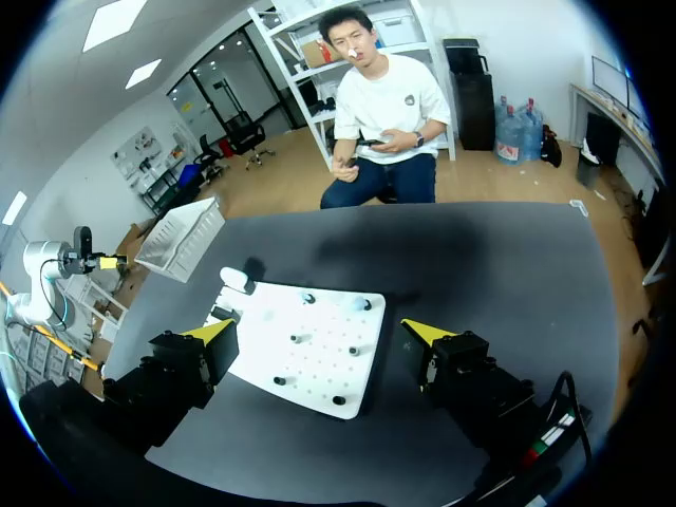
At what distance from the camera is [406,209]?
367 millimetres

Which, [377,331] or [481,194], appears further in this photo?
[481,194]

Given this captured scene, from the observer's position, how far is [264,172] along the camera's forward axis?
2.76 meters

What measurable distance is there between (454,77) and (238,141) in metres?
2.83

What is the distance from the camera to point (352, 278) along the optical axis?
318 mm

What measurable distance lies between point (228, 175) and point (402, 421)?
383.9 cm

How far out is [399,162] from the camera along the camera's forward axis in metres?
0.90

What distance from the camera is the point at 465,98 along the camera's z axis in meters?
1.25

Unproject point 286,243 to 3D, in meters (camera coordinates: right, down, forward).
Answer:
(-0.075, -0.005, 0.425)

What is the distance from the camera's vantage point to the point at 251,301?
1.147 ft

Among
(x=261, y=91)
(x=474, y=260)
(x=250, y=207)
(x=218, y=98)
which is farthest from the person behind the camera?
(x=261, y=91)

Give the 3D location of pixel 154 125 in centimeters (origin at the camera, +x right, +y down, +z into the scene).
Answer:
(-348.1, -246.7, 304.4)

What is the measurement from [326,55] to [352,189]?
1.14 m

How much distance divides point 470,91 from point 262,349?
206.1 cm

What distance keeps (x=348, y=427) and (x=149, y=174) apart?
4698 mm

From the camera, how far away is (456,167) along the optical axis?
1497 mm

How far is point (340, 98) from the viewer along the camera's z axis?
0.79m

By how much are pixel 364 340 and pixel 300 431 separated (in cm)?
13.9

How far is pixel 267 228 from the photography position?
48.5cm

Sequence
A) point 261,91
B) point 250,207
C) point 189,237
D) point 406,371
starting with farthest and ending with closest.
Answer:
point 261,91 > point 250,207 > point 189,237 > point 406,371

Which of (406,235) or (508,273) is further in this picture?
(406,235)

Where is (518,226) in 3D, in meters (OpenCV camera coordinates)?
(0.298, -0.030, 0.251)

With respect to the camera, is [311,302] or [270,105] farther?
[270,105]
